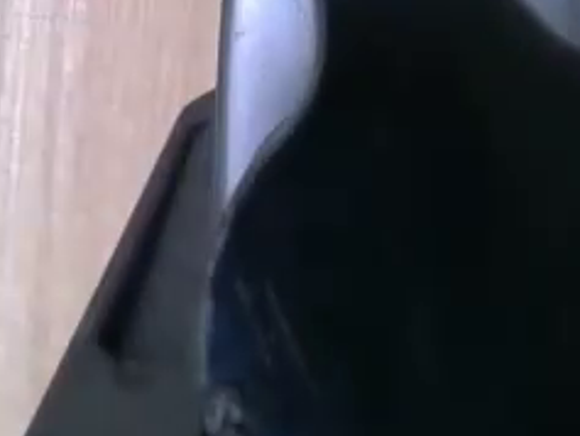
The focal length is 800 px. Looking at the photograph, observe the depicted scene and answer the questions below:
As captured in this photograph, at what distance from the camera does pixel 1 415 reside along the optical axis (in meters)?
0.302

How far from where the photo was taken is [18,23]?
0.276m

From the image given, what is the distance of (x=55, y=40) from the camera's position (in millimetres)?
289

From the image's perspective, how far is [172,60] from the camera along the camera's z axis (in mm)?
339
